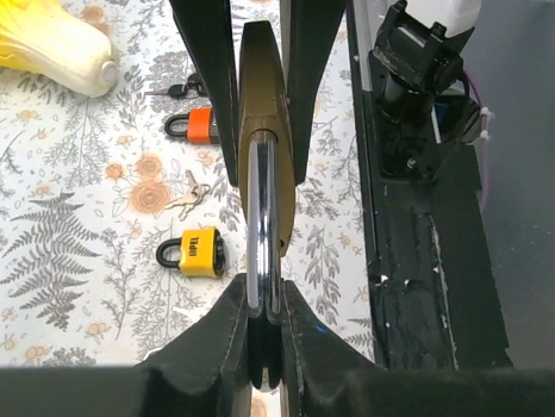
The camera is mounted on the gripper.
**Can you tell me whether point [274, 104] or point [438, 352] is closer to the camera?**
Should be point [274, 104].

**How far off is point [379, 93] from whoever took this picture in centimeters? A rough figure will do.**
Roughly 59 cm from the viewpoint.

**From the camera, how far is point [112, 106] in centimeters? A rough figure will do.**
Approximately 58 cm.

**Work out whether point [318, 25] or point [463, 14] is the more distant one.**
Point [463, 14].

